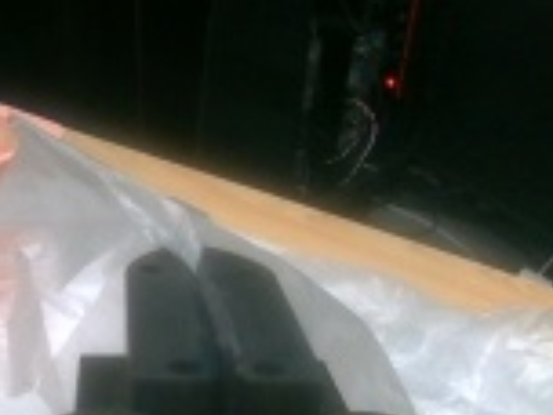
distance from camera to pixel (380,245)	53.8 centimeters
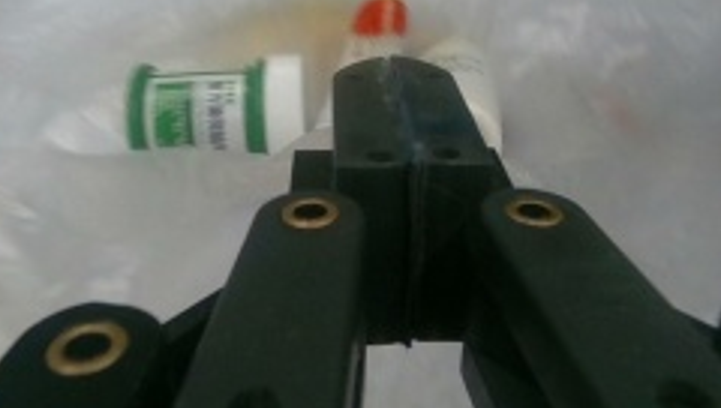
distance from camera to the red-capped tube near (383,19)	27.4 centimeters
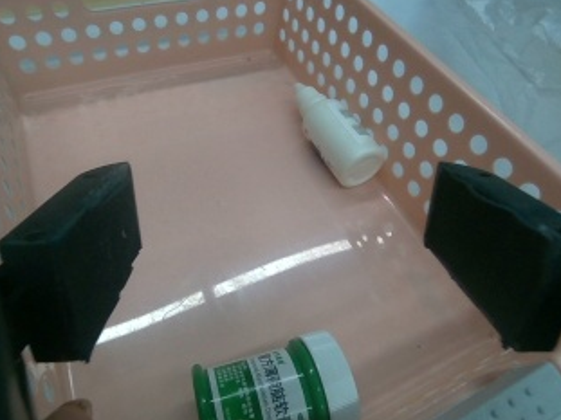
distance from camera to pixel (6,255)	6.7 centimeters
